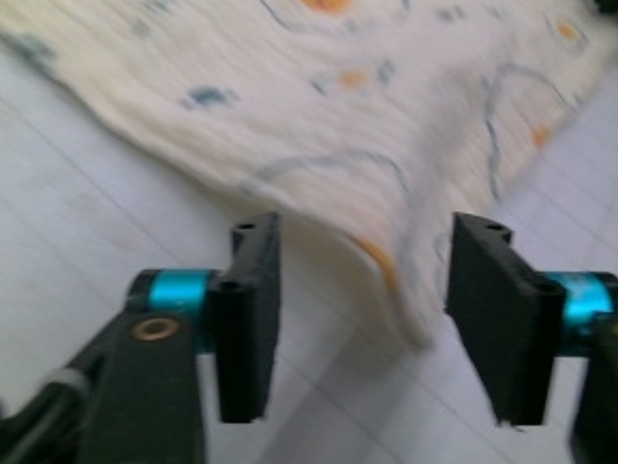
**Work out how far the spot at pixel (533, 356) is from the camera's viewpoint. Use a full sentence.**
In this image, the depth of the spot at pixel (533, 356) is roughly 7.3 cm.

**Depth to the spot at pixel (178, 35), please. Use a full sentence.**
Measured from the camera, the spot at pixel (178, 35) is 17.2 cm away.

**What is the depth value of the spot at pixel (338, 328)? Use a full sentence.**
The z-distance from the camera to the spot at pixel (338, 328) is 12.9 cm.

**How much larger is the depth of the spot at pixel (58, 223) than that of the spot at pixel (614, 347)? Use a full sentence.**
With the spot at pixel (614, 347) set to zero depth, the spot at pixel (58, 223) sits at 5.9 cm.

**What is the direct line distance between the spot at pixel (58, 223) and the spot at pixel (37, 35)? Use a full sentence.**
The spot at pixel (58, 223) and the spot at pixel (37, 35) sit about 7.4 cm from each other.

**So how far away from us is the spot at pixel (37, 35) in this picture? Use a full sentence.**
The camera is separated from the spot at pixel (37, 35) by 15.4 cm.

